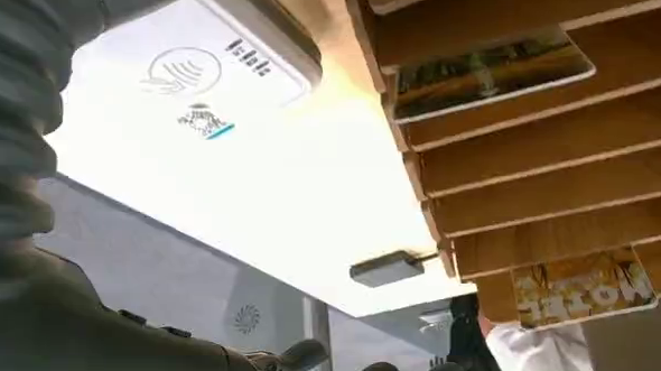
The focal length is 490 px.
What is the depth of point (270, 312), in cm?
153.2
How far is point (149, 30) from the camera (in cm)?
19.0
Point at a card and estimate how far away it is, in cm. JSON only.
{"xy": [594, 286], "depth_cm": 20.5}
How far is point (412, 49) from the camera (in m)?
0.158
